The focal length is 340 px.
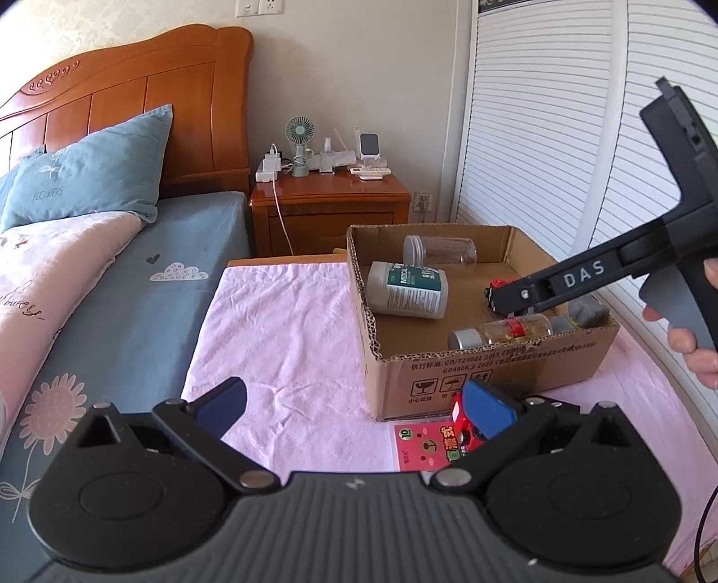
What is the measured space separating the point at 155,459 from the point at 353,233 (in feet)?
1.281

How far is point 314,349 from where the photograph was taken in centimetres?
34.2

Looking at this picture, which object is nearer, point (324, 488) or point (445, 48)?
point (324, 488)

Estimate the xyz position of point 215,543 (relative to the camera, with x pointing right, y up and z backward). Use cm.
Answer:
(-2.3, -3.9, -4.0)

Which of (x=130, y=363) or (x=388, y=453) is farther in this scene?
(x=130, y=363)

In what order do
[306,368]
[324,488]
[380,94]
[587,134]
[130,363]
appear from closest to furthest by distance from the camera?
[324,488] → [306,368] → [130,363] → [587,134] → [380,94]

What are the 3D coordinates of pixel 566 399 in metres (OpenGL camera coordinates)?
(0.215, -0.100, -0.283)

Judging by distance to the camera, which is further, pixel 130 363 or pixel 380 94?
pixel 380 94

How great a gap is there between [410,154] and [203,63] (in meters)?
0.879

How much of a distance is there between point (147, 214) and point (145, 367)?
55.5cm

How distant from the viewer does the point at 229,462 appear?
64 millimetres

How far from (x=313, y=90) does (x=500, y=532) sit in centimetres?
131.1

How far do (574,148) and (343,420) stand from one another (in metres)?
0.816

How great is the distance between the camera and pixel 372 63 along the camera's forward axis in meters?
1.020

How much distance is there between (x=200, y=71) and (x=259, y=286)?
916mm

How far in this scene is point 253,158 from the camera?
112.7 cm

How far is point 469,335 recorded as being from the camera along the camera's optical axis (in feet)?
0.890

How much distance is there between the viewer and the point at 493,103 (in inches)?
37.27

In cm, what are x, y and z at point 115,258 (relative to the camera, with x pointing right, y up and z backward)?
(-57.3, 10.4, -64.4)

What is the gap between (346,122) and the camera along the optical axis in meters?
1.148

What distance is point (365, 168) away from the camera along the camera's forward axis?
1065 mm

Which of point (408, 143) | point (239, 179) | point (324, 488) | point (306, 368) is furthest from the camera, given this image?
point (408, 143)

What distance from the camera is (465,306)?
1.249ft
